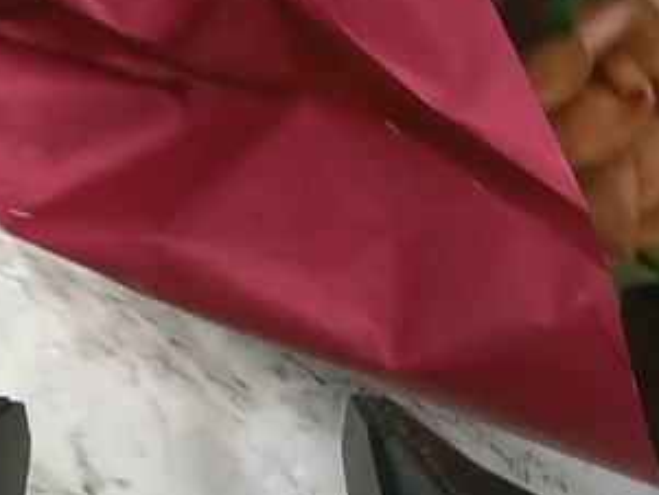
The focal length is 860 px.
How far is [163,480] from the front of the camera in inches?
8.99

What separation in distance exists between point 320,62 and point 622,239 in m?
0.063

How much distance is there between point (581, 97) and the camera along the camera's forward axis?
0.479 feet

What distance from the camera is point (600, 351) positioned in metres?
0.137

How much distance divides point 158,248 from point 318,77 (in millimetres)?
46

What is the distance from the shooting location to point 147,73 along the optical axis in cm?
18.0

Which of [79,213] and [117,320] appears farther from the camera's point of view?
[117,320]

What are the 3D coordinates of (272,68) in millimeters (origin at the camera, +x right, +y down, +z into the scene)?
(-12, -35, 174)

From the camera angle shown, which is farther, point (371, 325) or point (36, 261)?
point (36, 261)

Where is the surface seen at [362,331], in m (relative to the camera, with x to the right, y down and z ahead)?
(0.006, 0.015, 0.153)

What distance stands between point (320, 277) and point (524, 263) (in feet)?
0.121

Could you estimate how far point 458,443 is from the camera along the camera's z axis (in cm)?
21.9

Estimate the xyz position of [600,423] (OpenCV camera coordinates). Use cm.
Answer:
(4.3, 2.8, 14.3)

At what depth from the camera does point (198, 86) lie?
18.1 centimetres

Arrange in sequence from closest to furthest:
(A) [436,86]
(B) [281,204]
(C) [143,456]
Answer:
(A) [436,86] → (B) [281,204] → (C) [143,456]

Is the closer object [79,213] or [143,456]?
[79,213]

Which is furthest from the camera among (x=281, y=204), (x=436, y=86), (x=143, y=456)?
(x=143, y=456)

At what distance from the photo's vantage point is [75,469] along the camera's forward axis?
23.1 cm

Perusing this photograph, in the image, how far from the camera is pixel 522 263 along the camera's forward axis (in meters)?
0.140

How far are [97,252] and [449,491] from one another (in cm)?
10.5

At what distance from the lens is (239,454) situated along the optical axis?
0.225 meters
